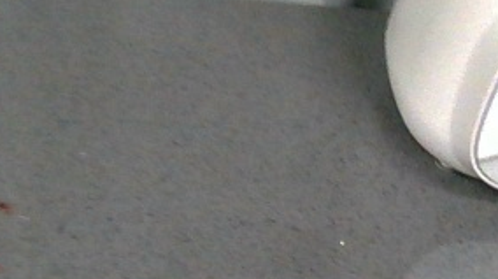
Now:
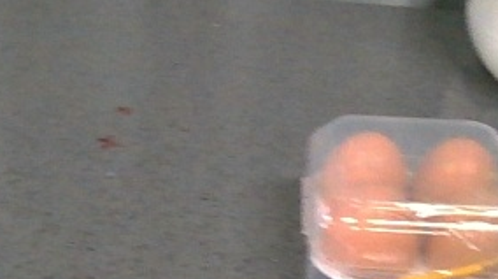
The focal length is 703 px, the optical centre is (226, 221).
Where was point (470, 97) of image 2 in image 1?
[386, 155]
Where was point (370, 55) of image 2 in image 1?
[281, 91]
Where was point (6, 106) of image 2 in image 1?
out of view
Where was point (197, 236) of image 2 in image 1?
out of view
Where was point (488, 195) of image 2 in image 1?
out of view
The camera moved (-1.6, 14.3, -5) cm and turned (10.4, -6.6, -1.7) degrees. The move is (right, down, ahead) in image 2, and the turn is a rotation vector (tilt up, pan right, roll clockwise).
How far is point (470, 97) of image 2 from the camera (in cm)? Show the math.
Same point in image 1: (386, 155)
Lens distortion: small
Corrected for the turn = (386, 155) rotated by (-10.4, 6.6, 1.7) degrees = (474, 289)
Shift in y = 289 − 97 = 192 px
Pixels from centre = 289 − 221 = 68 px
Depth = (focal length × move down − pixels from centre × move ahead) ÷ shift = (703 × 14.3 − 68 × (-5)) ÷ 192 = (10052.9 − (-340)) ÷ 192 = 10392.9 ÷ 192 = 54.1 cm
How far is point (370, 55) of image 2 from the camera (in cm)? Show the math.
Same point in image 1: (281, 91)
Lens distortion: small
Corrected for the turn = (281, 91) rotated by (-10.4, 6.6, 1.7) degrees = (364, 222)
Shift in y = 222 − 55 = 167 px
Pixels from centre = 222 − 221 = 1 px
Depth = (focal length × move down − pixels from centre × move ahead) ÷ shift = (703 × 14.3 − 1 × (-5)) ÷ 167 = (10052.9 − (-5)) ÷ 167 = 10057.9 ÷ 167 = 60.2 cm
